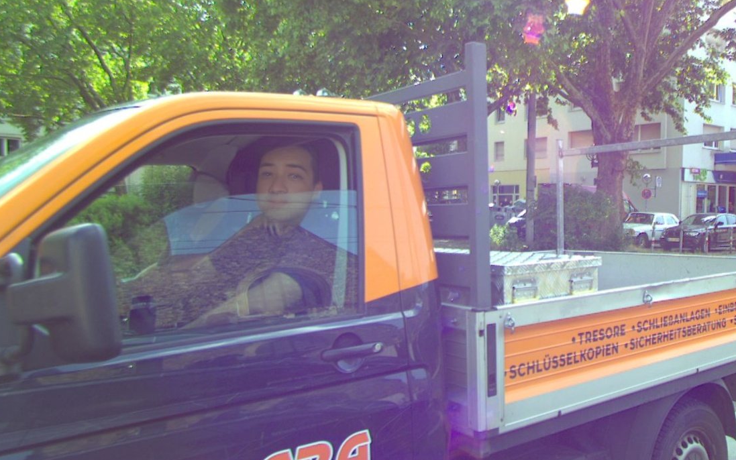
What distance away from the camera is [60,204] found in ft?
5.49

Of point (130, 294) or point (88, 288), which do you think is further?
point (130, 294)

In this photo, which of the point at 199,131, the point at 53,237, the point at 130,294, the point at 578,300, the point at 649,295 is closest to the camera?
the point at 53,237

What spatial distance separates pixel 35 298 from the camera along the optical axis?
204cm

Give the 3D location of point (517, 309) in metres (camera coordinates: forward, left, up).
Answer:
(4.62, -1.07, -0.54)

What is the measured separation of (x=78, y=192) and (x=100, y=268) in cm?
32

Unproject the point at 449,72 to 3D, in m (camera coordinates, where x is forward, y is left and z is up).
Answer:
(2.25, -0.28, 0.52)

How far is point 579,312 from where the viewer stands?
14.6 ft

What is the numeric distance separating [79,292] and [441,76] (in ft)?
4.19

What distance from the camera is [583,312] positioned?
443 centimetres

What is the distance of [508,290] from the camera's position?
4809mm

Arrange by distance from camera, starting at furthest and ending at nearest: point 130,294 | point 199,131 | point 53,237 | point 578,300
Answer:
point 578,300, point 130,294, point 199,131, point 53,237

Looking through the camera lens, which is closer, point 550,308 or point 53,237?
point 53,237

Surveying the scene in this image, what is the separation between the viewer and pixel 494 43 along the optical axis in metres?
2.10

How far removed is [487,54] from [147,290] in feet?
4.27

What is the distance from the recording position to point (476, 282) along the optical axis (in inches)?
183

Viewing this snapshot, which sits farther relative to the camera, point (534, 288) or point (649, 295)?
point (534, 288)

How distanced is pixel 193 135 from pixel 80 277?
47cm

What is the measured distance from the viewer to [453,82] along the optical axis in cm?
225

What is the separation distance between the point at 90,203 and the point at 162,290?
62 centimetres

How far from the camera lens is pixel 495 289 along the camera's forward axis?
4.77 m

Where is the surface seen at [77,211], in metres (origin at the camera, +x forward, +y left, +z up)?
(1.68, 0.67, 0.04)

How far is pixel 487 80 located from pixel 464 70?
10 cm
